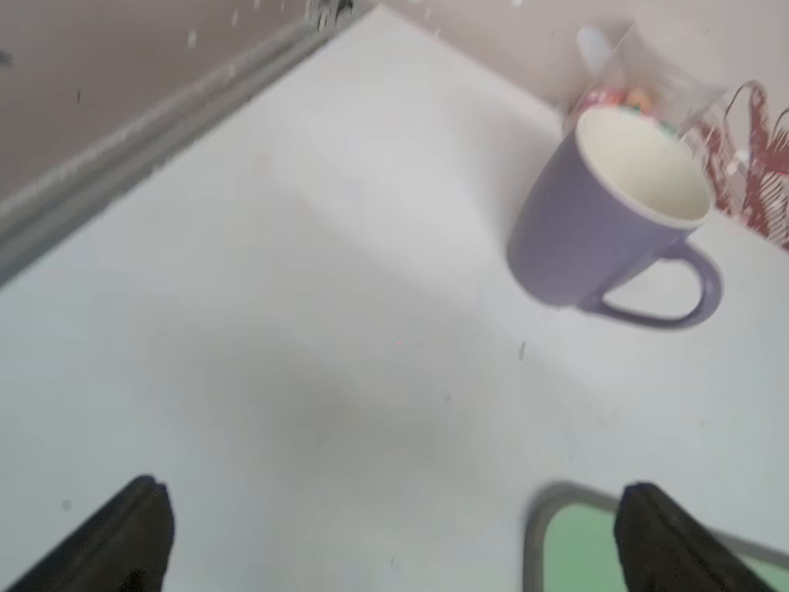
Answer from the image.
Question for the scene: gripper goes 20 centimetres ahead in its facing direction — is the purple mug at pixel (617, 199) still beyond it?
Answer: no
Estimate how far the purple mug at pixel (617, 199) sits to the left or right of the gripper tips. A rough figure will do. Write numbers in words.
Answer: eleven centimetres to the right
